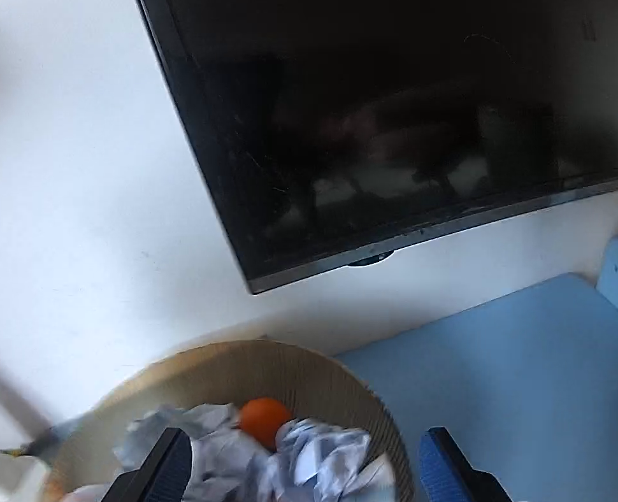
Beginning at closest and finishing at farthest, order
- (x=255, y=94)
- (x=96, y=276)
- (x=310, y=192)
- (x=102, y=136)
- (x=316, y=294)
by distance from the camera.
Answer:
(x=255, y=94) < (x=310, y=192) < (x=102, y=136) < (x=96, y=276) < (x=316, y=294)

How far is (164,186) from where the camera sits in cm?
27.6

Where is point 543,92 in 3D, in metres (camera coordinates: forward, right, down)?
(0.189, 0.135, -0.100)

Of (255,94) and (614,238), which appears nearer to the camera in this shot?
(255,94)

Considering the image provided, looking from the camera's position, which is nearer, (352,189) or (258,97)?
(258,97)

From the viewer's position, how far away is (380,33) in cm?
16.7

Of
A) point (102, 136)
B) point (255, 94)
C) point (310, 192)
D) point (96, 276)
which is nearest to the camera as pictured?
point (255, 94)

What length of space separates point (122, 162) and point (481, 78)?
238 millimetres

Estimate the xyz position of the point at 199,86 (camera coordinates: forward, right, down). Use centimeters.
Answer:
(16.5, -4.9, -7.7)

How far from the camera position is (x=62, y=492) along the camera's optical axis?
0.715ft

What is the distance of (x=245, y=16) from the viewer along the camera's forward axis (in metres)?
0.154

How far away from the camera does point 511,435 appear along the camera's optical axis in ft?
0.789

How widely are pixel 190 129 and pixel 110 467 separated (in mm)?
272

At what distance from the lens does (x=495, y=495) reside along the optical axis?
66 millimetres

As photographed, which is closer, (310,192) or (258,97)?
(258,97)

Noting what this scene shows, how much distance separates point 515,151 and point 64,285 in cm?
34.7

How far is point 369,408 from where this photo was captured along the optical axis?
22.5cm

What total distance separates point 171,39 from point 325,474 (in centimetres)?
23.9

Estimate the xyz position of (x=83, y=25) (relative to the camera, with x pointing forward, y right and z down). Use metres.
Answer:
(0.208, -0.151, -0.167)

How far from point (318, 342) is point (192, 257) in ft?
0.478

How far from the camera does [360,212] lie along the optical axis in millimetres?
205

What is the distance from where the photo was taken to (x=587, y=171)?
21.5 cm

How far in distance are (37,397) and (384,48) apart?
436 millimetres
